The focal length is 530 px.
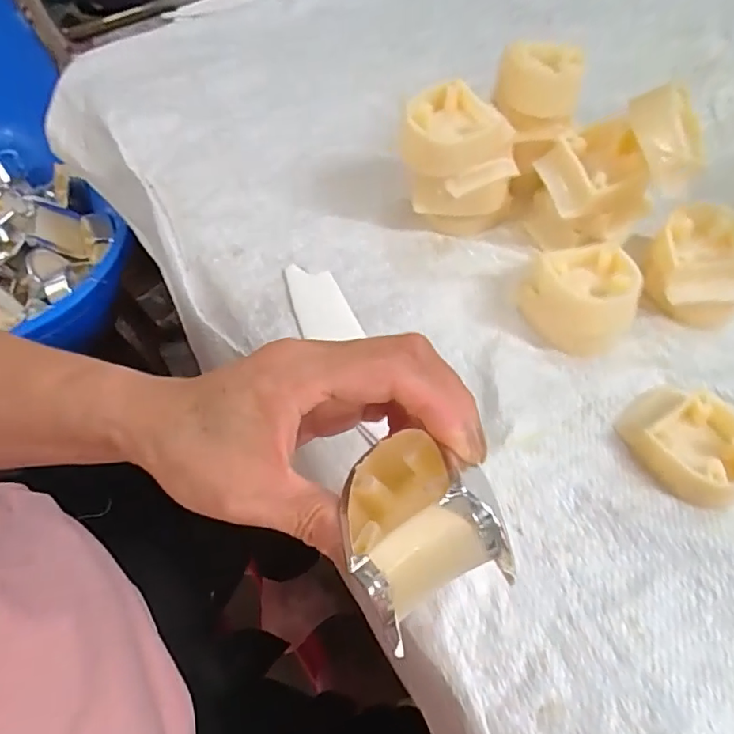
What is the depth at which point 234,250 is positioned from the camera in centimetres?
34.4

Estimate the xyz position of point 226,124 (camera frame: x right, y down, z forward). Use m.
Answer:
(-0.107, -0.185, 0.403)

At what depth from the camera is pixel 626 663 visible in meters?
0.231

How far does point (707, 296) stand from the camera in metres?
0.295

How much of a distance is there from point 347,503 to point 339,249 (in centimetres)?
19.9

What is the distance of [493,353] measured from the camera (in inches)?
12.05

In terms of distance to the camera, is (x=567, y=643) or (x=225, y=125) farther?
(x=225, y=125)

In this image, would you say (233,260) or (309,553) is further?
(309,553)

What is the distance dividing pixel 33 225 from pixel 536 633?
0.572 meters

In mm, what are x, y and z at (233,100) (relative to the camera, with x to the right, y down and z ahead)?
(-105, -210, 415)

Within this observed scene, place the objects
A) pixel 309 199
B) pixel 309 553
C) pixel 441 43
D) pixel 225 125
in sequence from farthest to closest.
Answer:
pixel 309 553 > pixel 441 43 > pixel 225 125 > pixel 309 199

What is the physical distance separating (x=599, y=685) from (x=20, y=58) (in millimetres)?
878

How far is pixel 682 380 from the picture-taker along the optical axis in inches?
11.73

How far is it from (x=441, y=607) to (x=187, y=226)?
0.279 metres

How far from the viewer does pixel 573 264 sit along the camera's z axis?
304mm

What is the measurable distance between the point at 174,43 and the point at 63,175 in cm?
25.3

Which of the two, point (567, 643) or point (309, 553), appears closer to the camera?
point (567, 643)

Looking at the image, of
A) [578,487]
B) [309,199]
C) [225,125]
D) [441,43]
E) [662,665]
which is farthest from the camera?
[441,43]

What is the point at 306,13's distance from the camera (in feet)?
1.572

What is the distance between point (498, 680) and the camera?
0.755 ft

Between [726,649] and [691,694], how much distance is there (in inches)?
1.07

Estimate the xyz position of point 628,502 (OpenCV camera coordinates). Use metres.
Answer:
(0.131, 0.068, 0.264)

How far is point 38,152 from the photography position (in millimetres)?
768
